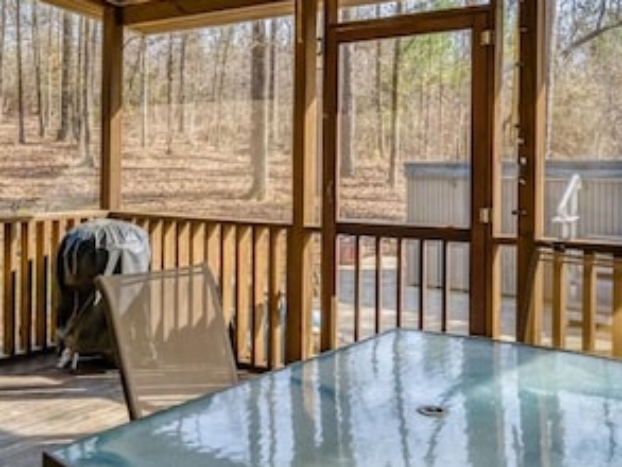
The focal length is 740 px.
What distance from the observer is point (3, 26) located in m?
4.45

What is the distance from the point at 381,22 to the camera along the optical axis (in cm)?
425

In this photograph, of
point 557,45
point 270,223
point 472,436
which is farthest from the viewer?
point 270,223

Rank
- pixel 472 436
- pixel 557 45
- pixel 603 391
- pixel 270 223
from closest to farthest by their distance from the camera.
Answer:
pixel 472 436 → pixel 603 391 → pixel 557 45 → pixel 270 223

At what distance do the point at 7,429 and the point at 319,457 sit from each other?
251 cm

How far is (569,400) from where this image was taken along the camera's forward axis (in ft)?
6.53

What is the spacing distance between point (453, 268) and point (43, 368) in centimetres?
256

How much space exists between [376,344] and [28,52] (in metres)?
3.39

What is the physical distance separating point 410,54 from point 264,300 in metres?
1.82

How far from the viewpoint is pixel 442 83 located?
4.13 meters

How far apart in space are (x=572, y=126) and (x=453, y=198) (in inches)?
27.6

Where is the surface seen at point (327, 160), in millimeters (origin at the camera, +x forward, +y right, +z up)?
(4487, 93, 451)

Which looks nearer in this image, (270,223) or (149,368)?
(149,368)

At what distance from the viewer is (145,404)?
207cm

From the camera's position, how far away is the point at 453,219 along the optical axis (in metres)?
4.14

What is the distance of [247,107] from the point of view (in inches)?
191

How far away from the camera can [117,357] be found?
200 cm

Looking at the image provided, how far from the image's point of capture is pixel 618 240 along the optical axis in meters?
4.05

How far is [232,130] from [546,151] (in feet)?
6.62

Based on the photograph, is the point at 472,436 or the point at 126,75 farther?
the point at 126,75

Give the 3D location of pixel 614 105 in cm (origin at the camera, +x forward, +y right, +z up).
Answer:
(387, 151, 66)

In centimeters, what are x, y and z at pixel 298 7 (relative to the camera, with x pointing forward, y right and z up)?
(445, -8, 139)
